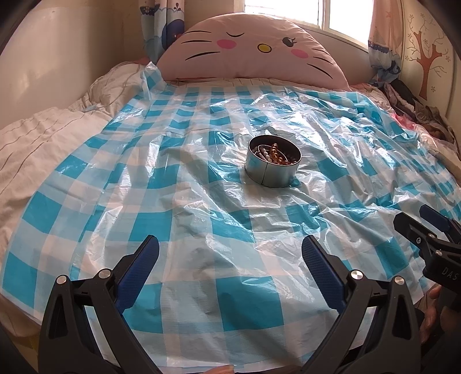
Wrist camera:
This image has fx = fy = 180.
Q: What's the grasp width for the round metal tin at (272,168) in cm?
A: 8.8 cm
Q: Which is the more distant of the large pink cat-face pillow at (251,49) and the blue-and-white checked plastic sheet at (179,178)?
A: the large pink cat-face pillow
Q: What's the 3D distance the round metal tin at (272,168) to the large pink cat-face pillow at (251,49) in cm?
A: 80.8 cm
